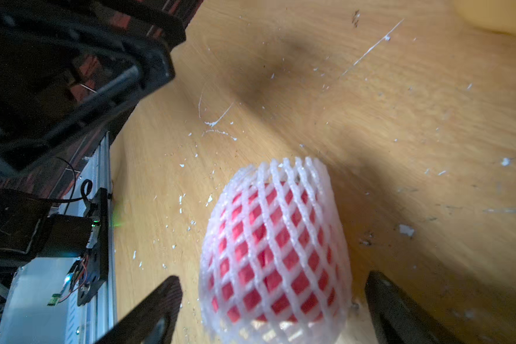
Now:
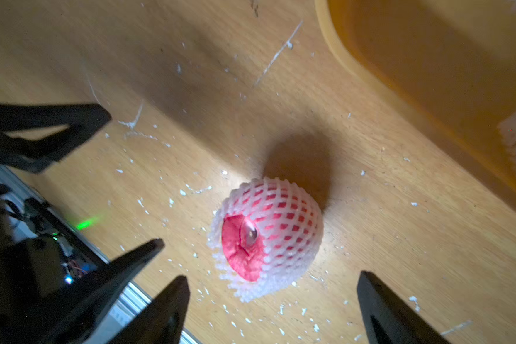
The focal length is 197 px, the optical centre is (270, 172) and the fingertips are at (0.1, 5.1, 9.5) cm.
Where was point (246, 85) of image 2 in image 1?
[331, 78]
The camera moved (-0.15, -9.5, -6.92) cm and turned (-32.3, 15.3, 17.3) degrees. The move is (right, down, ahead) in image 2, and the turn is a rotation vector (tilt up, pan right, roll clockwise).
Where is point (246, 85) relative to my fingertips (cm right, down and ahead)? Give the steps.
Match in image 1: (331, 78)
Lens distortion: small
Corrected for the turn = (331, 78) rotated by (32.3, -15.3, -17.3) degrees = (224, -149)
Shift in y = -149 - 85 = -234 px
Pixels from centre = -149 - 172 = -321 px
Depth = (focal length * move down - pixels from centre * move ahead) / shift = (197 * (-9.5) - (-321) * (-6.92)) / (-234) = (-1871.5 - 2221.32) / (-234) = -4092.82 / (-234) = 17.5 cm
Right of the camera ~ -2.1 cm
Down from the camera ~ -7.2 cm
Offset = (right, down, depth) - fingertips = (-2.1, -7.2, 17.5) - (0.1, 5.1, 9.5) = (-2.2, -12.3, 8.0) cm
Between the fingers? no
